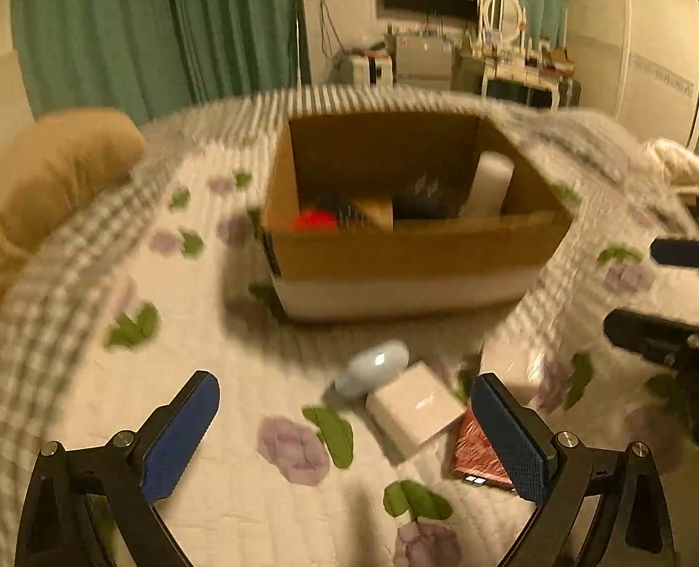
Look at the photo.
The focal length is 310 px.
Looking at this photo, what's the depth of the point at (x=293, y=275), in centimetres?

Approximately 19 cm.

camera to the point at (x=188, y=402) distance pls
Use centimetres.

The depth is 8 cm.

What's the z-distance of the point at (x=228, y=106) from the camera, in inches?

I'd estimate 22 in.

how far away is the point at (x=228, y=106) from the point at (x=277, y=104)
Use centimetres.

About 12 cm apart.

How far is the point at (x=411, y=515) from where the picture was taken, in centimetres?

Around 14 cm.

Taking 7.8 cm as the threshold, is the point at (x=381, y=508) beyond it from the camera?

yes

